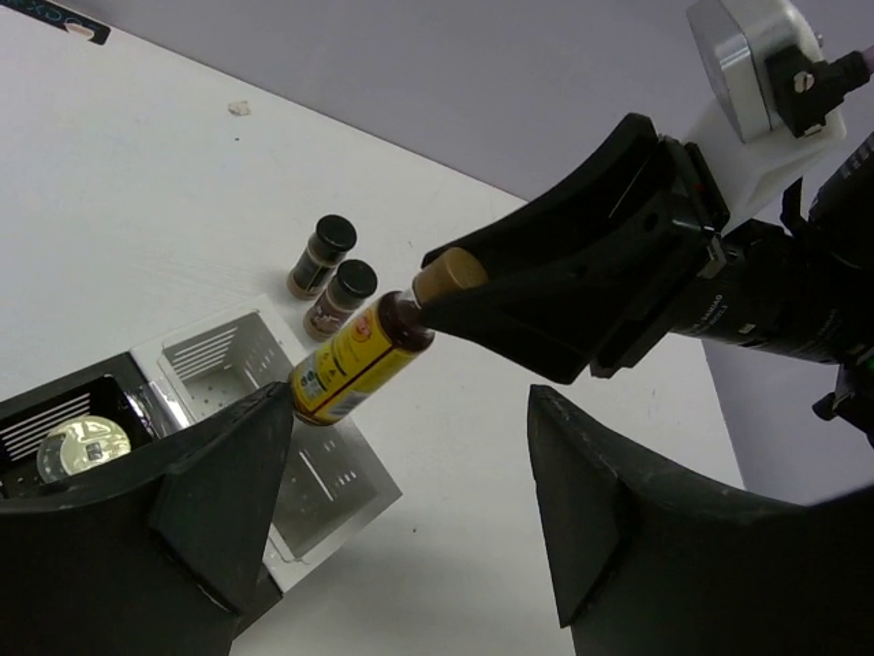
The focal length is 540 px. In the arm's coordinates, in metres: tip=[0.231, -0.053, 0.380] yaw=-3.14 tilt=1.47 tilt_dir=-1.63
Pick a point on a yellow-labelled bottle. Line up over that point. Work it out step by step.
Yellow-labelled bottle: at (384, 338)
Spot straight below the gripper: (182, 570)
Gap right in the image: about 0.036 m
Gap up in the image: about 0.080 m
Image right, in the arm's axes = (cos(yaw), sin(yaw)) = (cos(-3.14), sin(-3.14)) = (-1.000, -0.002)
Image up, in the arm's axes = (-sin(yaw), cos(yaw)) = (0.002, -1.000)
Move = gap right * image right + gap up * image up = 0.036 * (-1.000, -0.002) + 0.080 * (0.002, -1.000) = (-0.036, -0.080) m
Goal = tip + move = (0.231, -0.053) + (-0.036, -0.080) = (0.195, -0.133) m
Length of the move = sqrt((-0.036)^2 + (-0.080)^2) = 0.088 m
Lined up to begin with (within 0.02 m)? 0.088 >= 0.02, so no
